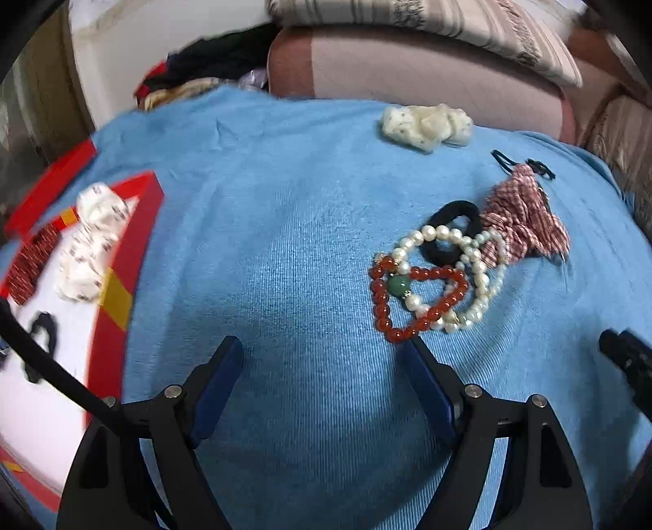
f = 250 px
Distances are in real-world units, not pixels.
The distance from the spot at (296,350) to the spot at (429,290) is 8.0 cm.
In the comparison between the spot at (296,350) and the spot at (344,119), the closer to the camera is the spot at (296,350).
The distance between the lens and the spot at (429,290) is 13.4 cm.
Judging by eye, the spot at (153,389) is 9.6 cm from the camera.
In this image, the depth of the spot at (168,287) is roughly 13.4 cm.
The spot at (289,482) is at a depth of 7.6 cm.
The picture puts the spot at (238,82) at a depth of 40.6 cm.
